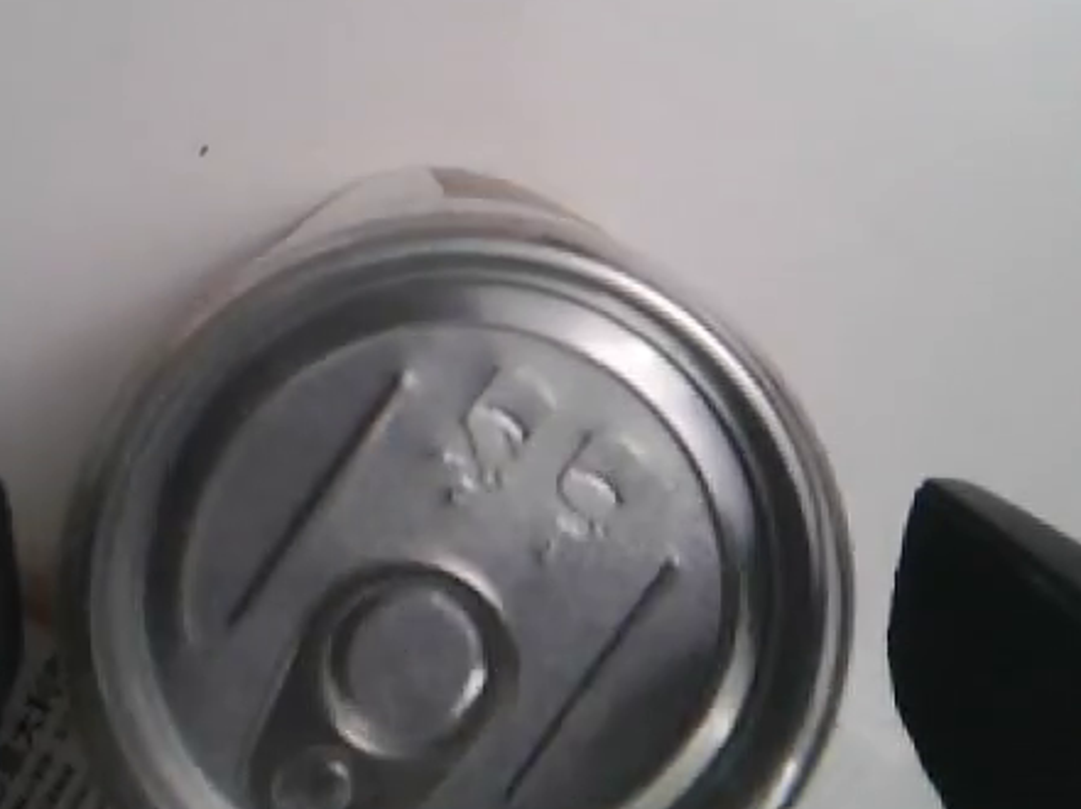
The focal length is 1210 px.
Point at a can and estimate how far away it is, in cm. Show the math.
Location: (457, 616)
Opposite edges: (64, 547), (846, 547)
Apparent size = 846 - 64 = 782 px
Actual size ≈ 7.2 cm
Distance = focal length × actual size / apparent size = 1210 × 7.2 / 782 = 11.1 cm
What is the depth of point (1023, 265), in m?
0.236
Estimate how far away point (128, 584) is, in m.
0.109
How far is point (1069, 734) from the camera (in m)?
0.092
